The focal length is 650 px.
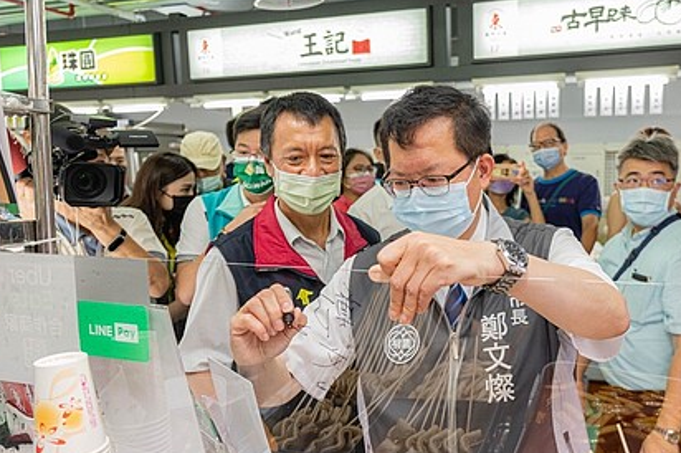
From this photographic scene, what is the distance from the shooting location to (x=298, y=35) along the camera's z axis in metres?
4.40

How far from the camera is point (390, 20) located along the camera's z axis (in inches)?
165

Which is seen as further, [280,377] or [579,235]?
[579,235]

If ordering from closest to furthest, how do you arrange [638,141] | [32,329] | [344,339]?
[32,329], [344,339], [638,141]

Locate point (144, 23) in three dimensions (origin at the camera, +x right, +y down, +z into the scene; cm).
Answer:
(-141, -146, 479)

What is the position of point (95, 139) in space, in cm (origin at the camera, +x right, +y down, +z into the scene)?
(-68, -24, 185)

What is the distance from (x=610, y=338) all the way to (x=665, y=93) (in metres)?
6.03

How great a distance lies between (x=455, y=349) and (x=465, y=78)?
3.13m

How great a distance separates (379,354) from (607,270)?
5.49 ft

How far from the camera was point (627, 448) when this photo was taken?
3.53 ft

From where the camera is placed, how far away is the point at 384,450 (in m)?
1.21

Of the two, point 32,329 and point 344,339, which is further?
point 344,339

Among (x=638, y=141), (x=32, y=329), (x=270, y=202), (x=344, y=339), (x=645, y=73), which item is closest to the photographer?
(x=32, y=329)

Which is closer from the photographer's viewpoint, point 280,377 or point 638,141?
point 280,377

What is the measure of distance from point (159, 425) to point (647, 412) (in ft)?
2.83

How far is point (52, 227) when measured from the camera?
122 cm

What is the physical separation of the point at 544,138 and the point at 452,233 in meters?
2.81

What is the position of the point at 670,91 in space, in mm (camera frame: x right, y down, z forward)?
(3259, -1331, 6350)

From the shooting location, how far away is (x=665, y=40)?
3.55 m

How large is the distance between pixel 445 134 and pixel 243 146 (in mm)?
1708

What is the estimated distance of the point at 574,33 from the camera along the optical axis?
377 cm

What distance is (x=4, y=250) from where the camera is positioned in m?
1.13

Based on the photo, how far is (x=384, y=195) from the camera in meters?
3.64
